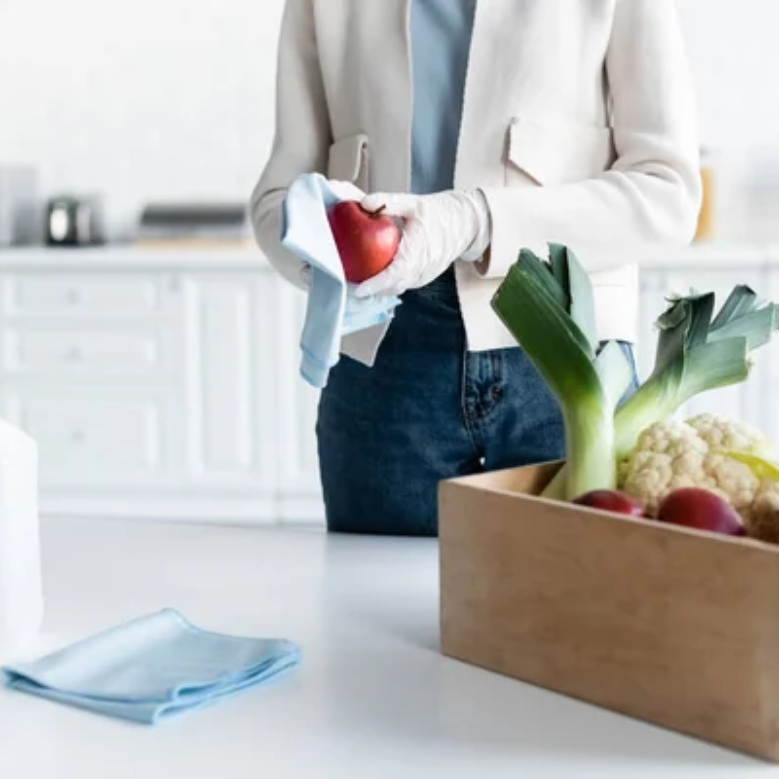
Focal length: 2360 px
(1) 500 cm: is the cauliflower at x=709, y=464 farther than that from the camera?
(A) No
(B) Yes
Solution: (A) No
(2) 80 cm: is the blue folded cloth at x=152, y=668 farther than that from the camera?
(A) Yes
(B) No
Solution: (A) Yes
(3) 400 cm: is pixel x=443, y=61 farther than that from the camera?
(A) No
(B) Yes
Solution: (A) No
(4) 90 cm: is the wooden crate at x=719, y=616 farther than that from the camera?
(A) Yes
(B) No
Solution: (A) Yes
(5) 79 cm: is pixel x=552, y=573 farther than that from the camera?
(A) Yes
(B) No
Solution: (A) Yes
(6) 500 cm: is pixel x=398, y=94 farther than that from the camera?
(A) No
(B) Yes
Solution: (A) No
